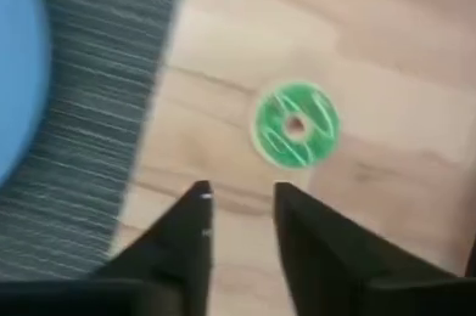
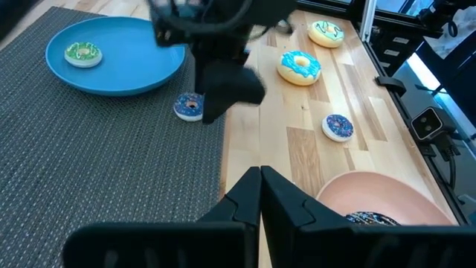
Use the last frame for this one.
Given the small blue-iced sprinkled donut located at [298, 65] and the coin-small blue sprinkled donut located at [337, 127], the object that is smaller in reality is the coin-small blue sprinkled donut.
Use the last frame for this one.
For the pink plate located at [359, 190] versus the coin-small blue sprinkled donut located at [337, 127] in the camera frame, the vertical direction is down.
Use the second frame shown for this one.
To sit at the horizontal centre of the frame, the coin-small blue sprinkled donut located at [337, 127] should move left.
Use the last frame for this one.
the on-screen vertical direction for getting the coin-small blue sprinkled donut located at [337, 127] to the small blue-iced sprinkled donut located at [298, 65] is up
